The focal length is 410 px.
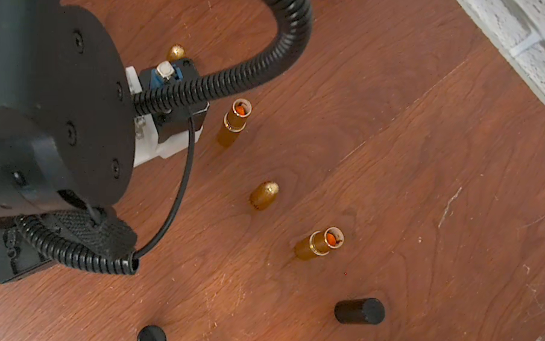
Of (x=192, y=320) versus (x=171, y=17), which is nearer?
(x=192, y=320)

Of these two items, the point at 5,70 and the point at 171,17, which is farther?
the point at 171,17

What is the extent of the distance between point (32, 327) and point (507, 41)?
60.0 cm

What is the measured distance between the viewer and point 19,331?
28.4cm

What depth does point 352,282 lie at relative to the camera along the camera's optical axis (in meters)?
0.393

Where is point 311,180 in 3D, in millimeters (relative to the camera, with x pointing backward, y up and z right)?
(-413, -11, 33)

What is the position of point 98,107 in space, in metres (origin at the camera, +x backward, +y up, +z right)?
(-0.119, 0.018, -0.054)

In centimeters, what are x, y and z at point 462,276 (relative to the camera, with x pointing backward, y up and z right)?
(-43.3, -10.0, 17.9)

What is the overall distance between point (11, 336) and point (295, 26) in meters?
0.309

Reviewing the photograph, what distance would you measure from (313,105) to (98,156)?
1.121 feet

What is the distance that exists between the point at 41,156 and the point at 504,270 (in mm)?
464

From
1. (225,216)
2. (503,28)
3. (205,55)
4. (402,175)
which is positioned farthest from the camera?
(503,28)

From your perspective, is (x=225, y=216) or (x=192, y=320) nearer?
(x=192, y=320)

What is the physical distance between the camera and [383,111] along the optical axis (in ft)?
1.531

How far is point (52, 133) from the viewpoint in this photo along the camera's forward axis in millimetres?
96

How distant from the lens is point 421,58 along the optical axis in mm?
506

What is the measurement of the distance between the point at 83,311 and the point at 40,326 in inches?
1.40

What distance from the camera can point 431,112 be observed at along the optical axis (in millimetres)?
486

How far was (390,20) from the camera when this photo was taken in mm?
509

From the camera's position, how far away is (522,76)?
1.873ft

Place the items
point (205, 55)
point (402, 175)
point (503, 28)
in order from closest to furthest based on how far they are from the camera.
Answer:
point (205, 55) < point (402, 175) < point (503, 28)

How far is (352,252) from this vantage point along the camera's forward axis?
40.4 cm

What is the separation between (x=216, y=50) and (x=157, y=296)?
0.777 feet
